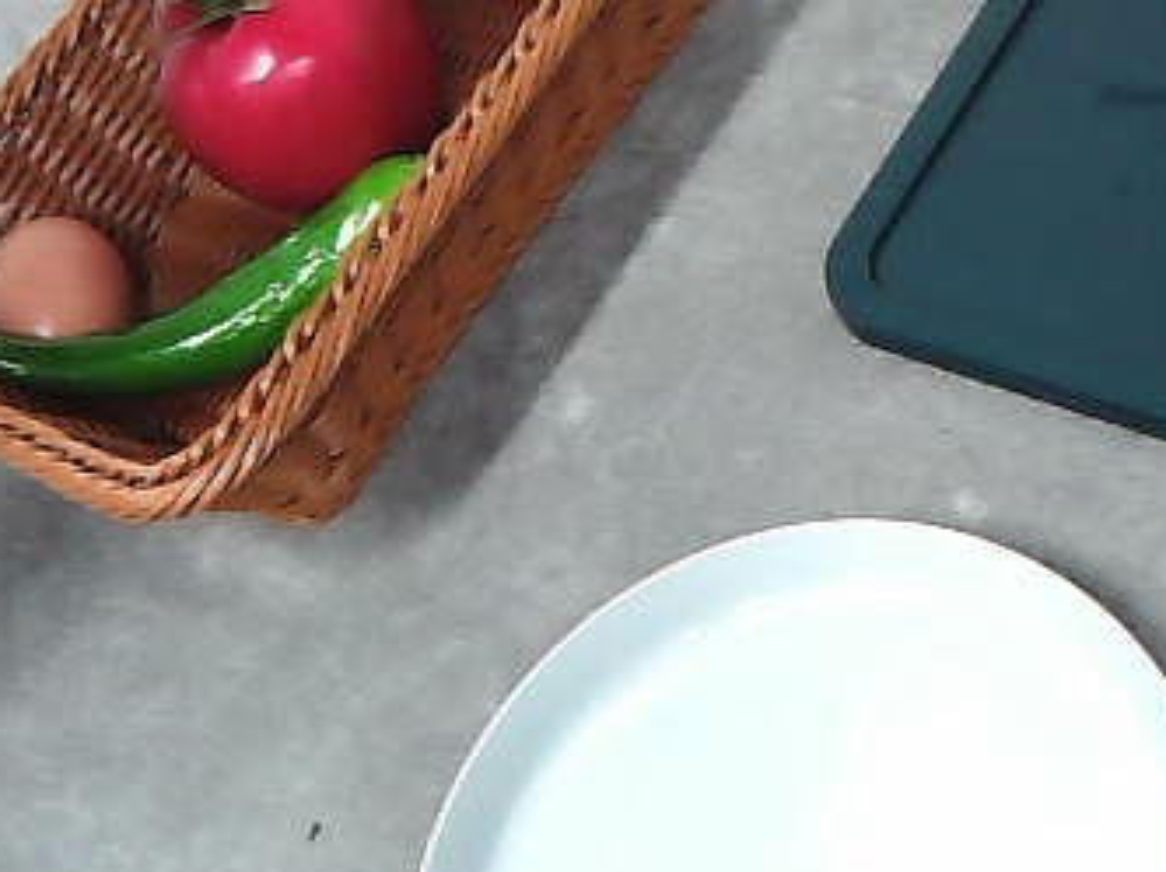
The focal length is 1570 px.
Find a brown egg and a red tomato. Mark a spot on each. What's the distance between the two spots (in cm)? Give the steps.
Brown egg: at (50, 278), depth ≈ 48.0 cm
Red tomato: at (309, 78), depth ≈ 46.1 cm
Difference across the image ≈ 10.0 cm
Depth difference = 48.0 − 46.1 = 1.9 cm
Straight-line distance = √(difference across the image² + depth difference²) = √(10.0² + 1.9²) = 10.2 cm
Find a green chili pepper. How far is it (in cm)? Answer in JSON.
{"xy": [239, 320], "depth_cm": 46.0}
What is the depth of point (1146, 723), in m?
0.336
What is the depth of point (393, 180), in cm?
45.7
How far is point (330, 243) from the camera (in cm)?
45.8
